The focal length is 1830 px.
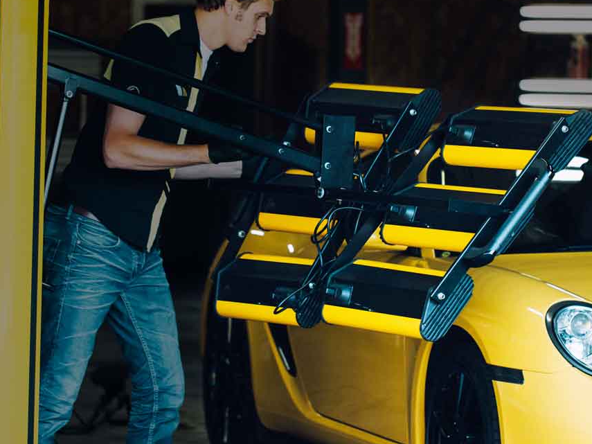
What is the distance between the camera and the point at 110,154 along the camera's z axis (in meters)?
5.05

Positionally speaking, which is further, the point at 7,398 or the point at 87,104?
the point at 87,104

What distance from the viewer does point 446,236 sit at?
188 inches

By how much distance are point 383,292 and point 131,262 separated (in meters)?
0.80

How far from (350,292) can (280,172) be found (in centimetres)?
65

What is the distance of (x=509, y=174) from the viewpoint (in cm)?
626

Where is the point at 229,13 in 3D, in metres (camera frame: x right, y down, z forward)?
(-0.19, -0.60, 5.27)

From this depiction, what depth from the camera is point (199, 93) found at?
5346mm

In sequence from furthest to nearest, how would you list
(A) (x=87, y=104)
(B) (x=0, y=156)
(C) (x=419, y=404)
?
(A) (x=87, y=104) > (C) (x=419, y=404) > (B) (x=0, y=156)

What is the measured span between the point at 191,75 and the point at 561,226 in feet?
4.65

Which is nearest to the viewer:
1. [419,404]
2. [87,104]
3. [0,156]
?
[0,156]

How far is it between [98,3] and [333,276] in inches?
486

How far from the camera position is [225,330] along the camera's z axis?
7.13 m

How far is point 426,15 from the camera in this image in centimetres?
1543

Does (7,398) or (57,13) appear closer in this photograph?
(7,398)

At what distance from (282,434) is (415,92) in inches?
85.0

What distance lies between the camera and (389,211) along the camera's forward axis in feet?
16.3

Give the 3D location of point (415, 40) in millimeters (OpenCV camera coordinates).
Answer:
(1001, -1526, 15403)

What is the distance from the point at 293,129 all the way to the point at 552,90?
609 cm

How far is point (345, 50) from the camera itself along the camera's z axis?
14.4 meters

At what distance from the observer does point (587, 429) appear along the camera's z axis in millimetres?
4956

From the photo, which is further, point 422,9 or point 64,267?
point 422,9

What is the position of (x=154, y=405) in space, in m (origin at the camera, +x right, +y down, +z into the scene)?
(-0.42, 0.54, 5.37)
